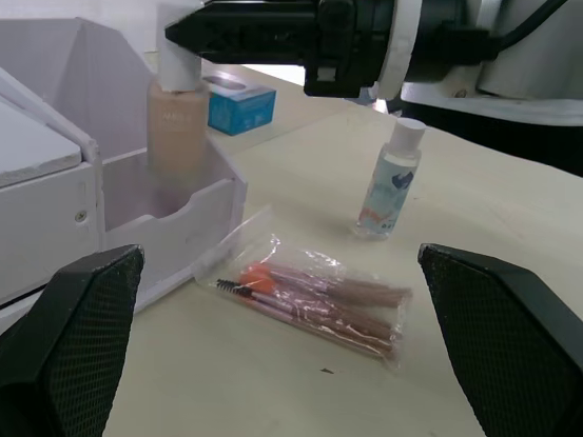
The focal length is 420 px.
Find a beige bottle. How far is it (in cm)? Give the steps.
Pixel: (178, 97)
Opposite edges: (148, 103), (208, 103)
Span in pixels = 208 - 148 = 60 px
Physical span ≈ 3.4 cm
Depth = focal length · physical span / span in pixels = 420 · 3.4 / 60 = 23.8 cm
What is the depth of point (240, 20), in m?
0.193
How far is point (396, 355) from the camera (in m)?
0.255
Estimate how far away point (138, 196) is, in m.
0.247
